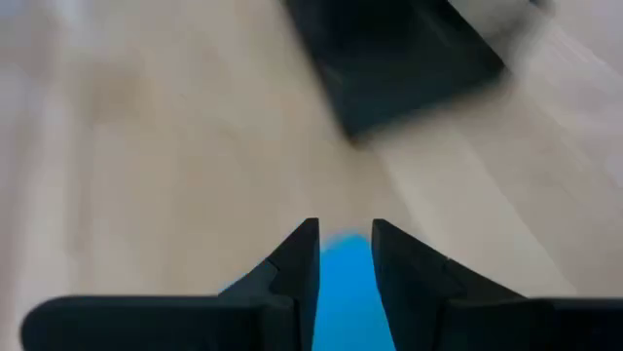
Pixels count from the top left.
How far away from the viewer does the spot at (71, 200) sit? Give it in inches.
8.0
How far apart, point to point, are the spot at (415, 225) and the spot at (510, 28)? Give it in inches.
5.7
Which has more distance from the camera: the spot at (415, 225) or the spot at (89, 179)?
spot at (89, 179)
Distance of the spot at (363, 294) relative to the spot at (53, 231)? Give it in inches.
7.7
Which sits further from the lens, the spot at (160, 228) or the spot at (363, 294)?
spot at (160, 228)
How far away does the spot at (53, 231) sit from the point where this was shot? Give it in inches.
7.7
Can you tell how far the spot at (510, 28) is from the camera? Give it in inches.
7.7
